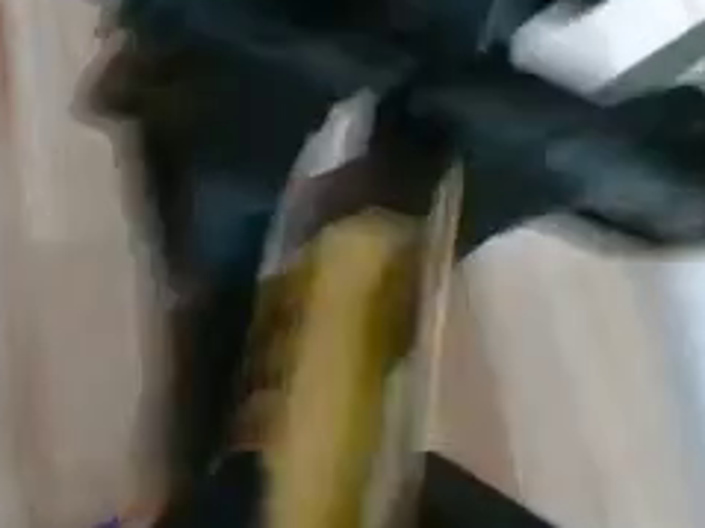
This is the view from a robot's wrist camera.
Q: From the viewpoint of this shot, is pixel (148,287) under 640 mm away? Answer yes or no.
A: yes
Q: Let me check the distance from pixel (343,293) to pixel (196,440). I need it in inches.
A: about 1.7 in
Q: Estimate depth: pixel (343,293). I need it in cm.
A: about 11.7 cm
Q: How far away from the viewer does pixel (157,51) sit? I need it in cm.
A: about 13.4 cm
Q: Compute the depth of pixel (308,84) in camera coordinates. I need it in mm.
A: about 135 mm
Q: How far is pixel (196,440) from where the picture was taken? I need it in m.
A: about 0.143 m
